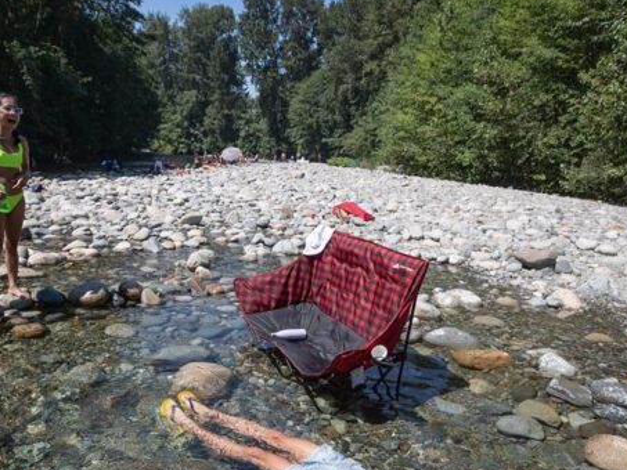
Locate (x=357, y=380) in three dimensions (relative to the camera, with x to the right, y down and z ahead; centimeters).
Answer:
(37, 125, 412)

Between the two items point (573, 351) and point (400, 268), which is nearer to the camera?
point (400, 268)

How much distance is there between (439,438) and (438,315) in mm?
2846

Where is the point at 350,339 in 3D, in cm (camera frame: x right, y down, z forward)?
(35, 101, 466)

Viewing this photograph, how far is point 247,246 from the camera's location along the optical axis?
395 inches

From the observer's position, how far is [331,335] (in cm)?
477

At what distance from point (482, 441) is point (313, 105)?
65701 millimetres

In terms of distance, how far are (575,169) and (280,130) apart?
62.8 metres

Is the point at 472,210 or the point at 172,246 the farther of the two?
the point at 472,210

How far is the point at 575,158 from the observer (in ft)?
63.7

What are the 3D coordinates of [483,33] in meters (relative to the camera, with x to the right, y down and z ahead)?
(8.53, -10.13, 25.56)

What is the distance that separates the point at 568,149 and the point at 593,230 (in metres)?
10.4

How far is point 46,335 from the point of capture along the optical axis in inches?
201

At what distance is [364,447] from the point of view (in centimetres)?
364

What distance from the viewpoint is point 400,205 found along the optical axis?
1443cm

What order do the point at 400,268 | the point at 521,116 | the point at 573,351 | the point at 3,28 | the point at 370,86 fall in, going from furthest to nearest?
the point at 370,86 > the point at 3,28 > the point at 521,116 > the point at 573,351 > the point at 400,268

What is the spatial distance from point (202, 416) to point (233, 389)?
0.59 meters

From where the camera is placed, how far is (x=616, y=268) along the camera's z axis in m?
8.41

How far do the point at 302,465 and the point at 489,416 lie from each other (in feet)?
6.28

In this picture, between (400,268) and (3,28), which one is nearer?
(400,268)

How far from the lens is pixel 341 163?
168 ft

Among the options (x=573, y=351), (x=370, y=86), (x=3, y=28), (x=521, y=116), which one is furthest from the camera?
(x=370, y=86)

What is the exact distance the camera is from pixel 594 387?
4692mm
